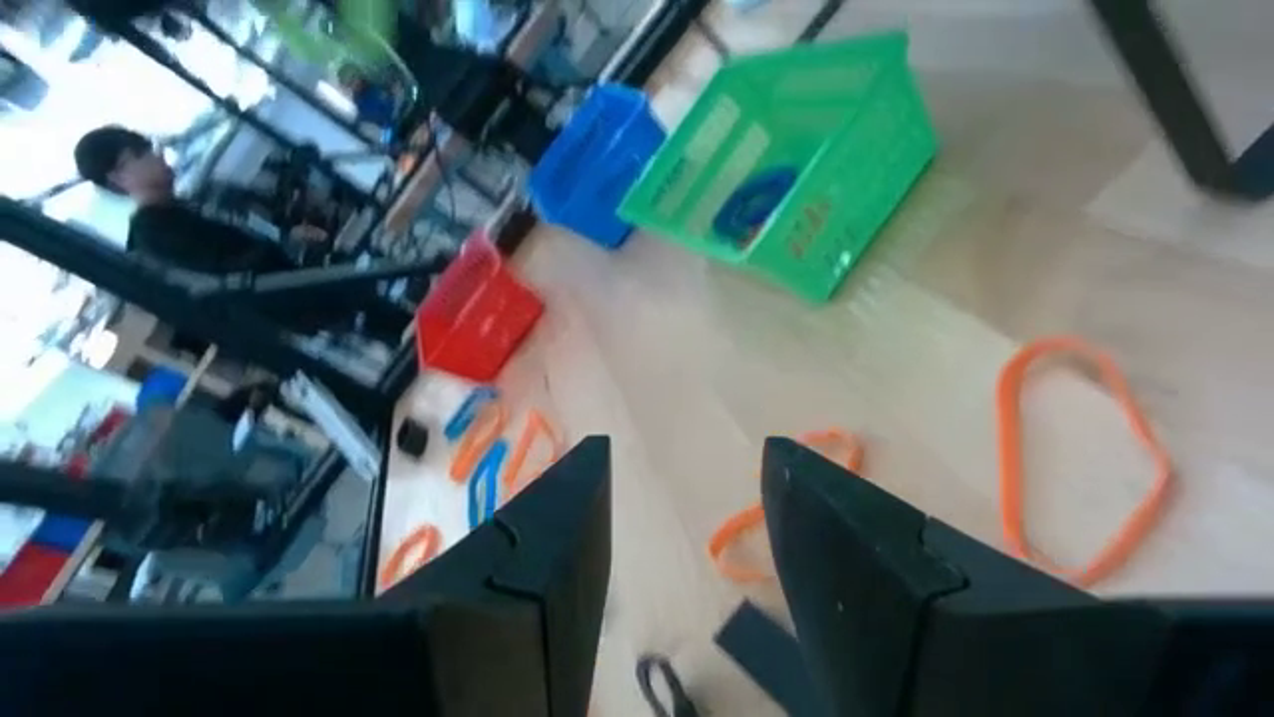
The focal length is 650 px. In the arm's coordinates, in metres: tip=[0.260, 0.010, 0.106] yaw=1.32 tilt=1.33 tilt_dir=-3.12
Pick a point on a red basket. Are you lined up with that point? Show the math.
Red basket: pixel (480, 311)
Where the gripper would land if lowered vertically: (1027, 667)
Gap right in the picture ~ -0.268 m
Gap up in the picture ~ 0.349 m
Picture right, in the arm's axes = (cos(yaw), sin(yaw)) = (cos(1.32), sin(1.32)) = (0.248, 0.969)
Picture up, in the arm's axes = (-sin(yaw), cos(yaw)) = (-0.969, 0.248)
Move = gap right * picture right + gap up * picture up = -0.268 * (0.248, 0.969) + 0.349 * (-0.969, 0.248) = (-0.405, -0.173) m
New position = tip + move = (0.260, 0.010) + (-0.405, -0.173) = (-0.145, -0.163) m
Length of the move = sqrt((-0.405)**2 + (-0.173)**2) = 0.440 m
Lined up (within 0.02 m)? 0.440 >= 0.02, so no
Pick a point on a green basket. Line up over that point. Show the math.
Green basket: pixel (807, 110)
Where the gripper would land if lowered vertically: (1027, 667)
Gap right in the picture ~ 0.021 m, after correcting for the viewing angle (in raw pixels, the point is left of the landing spot)
Gap up in the picture ~ 0.279 m
Picture right, in the arm's axes = (cos(yaw), sin(yaw)) = (cos(1.32), sin(1.32)) = (0.248, 0.969)
Picture up, in the arm's axes = (-sin(yaw), cos(yaw)) = (-0.969, 0.248)
Move = gap right * picture right + gap up * picture up = 0.021 * (0.248, 0.969) + 0.279 * (-0.969, 0.248) = (-0.265, 0.090) m
New position = tip + move = (0.260, 0.010) + (-0.265, 0.090) = (-0.005, 0.100) m
Length of the move = sqrt((-0.265)**2 + 0.090**2) = 0.280 m
Lined up before moving (within 0.02 m)? 0.280 >= 0.02, so no
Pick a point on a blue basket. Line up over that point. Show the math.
Blue basket: pixel (578, 206)
Where the gripper would land if lowered vertically: (1027, 667)
Gap right in the picture ~ -0.141 m
Gap up in the picture ~ 0.353 m
Picture right, in the arm's axes = (cos(yaw), sin(yaw)) = (cos(1.32), sin(1.32)) = (0.248, 0.969)
Picture up, in the arm's axes = (-sin(yaw), cos(yaw)) = (-0.969, 0.248)
Move = gap right * picture right + gap up * picture up = -0.141 * (0.248, 0.969) + 0.353 * (-0.969, 0.248) = (-0.377, -0.049) m
New position = tip + move = (0.260, 0.010) + (-0.377, -0.049) = (-0.117, -0.039) m
Length of the move = sqrt((-0.377)**2 + (-0.049)**2) = 0.380 m
Lined up before moving (within 0.02 m)? 0.380 >= 0.02, so no
